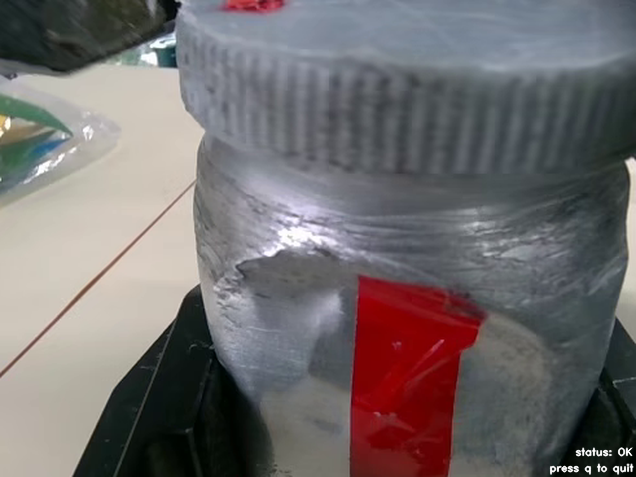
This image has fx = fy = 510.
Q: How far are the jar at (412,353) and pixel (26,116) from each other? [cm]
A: 38.9
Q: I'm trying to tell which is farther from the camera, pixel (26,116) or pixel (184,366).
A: pixel (26,116)
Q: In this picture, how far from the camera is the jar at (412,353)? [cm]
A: 5.4
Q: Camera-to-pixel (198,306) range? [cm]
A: 7.3
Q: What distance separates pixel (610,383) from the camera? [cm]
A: 6.1
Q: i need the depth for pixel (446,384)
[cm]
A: 5.4
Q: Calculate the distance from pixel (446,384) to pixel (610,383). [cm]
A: 2.3
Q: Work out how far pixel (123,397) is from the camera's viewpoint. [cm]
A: 6.2
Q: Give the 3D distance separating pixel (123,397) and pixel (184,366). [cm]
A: 0.8
